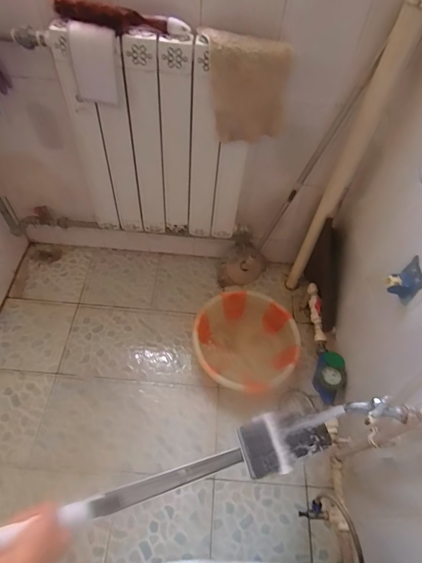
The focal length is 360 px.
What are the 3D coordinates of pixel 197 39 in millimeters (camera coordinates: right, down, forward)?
(-34, -587, 877)

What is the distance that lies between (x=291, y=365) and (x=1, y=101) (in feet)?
4.192

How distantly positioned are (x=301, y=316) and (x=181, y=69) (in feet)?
3.385

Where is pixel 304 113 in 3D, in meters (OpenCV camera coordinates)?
(0.270, -0.486, 1.047)

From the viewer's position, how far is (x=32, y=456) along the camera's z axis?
1.173m

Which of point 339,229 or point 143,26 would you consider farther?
point 339,229

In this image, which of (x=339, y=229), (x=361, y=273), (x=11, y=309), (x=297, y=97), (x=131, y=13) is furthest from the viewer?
(x=11, y=309)

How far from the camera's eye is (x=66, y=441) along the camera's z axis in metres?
1.202

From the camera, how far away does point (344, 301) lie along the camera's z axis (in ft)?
4.076

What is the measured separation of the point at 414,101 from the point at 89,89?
86.1cm

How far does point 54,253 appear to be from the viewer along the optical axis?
162.6 cm

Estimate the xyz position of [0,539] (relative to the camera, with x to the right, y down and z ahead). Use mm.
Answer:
(-237, 290, 406)

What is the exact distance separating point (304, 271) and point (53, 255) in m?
1.105

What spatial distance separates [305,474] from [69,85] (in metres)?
1.375

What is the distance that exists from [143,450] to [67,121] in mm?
1090

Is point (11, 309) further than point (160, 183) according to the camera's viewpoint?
Yes

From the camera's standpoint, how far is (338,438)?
1.112 m

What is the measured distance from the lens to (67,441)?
1201 mm

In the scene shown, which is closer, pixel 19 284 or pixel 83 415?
pixel 83 415

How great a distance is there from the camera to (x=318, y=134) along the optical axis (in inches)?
43.03

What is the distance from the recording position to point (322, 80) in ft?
3.243

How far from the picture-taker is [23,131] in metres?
1.195

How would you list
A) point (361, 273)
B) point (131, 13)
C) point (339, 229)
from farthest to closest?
point (339, 229), point (361, 273), point (131, 13)
